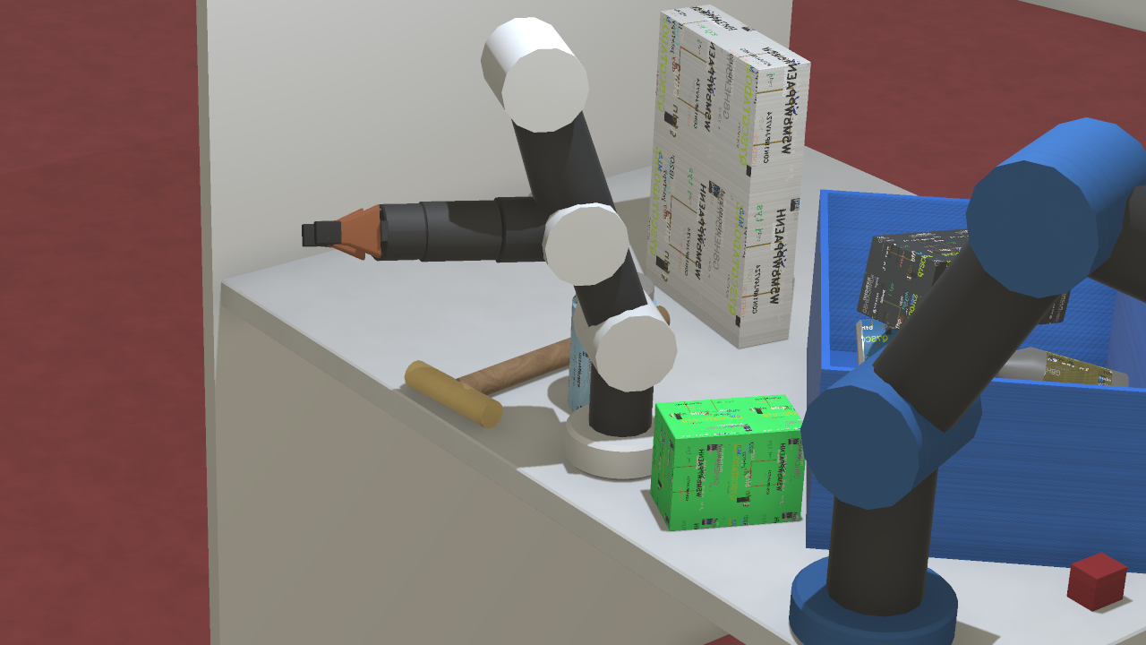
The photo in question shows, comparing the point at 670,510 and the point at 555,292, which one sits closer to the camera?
the point at 670,510

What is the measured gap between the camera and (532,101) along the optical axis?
7.109 ft

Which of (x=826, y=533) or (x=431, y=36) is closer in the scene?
(x=826, y=533)

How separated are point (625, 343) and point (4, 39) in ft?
11.28

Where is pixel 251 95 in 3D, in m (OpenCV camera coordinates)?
(-0.323, -0.228, 2.638)

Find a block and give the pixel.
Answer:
[1097, 581]

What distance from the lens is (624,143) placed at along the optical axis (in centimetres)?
299.5

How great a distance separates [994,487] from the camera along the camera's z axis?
220.2 centimetres

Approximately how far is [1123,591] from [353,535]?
3.402ft

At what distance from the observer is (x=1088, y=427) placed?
2172mm

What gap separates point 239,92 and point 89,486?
1.24 metres

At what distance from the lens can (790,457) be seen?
225.3 centimetres

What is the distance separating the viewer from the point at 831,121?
5.20 meters

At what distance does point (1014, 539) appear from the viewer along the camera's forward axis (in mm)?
2221

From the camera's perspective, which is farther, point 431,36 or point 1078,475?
point 431,36

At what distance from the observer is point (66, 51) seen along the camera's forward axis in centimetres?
539.2

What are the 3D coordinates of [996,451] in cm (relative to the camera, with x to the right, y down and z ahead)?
(35.3, 10.8, 218.8)

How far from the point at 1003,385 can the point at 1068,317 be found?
42.0 cm
